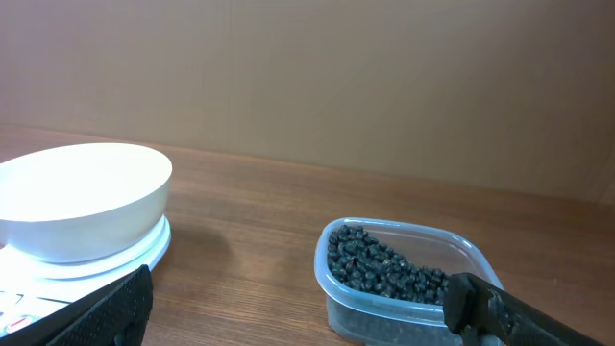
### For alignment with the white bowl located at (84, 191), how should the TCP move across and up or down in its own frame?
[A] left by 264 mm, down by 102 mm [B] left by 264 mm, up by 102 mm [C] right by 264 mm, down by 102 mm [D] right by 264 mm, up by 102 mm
A

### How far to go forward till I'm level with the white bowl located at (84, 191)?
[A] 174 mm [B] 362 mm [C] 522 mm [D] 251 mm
D

